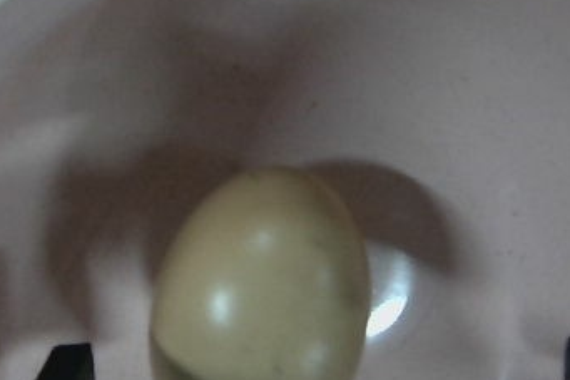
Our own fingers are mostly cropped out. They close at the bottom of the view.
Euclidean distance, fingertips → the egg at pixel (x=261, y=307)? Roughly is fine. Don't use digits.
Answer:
three centimetres
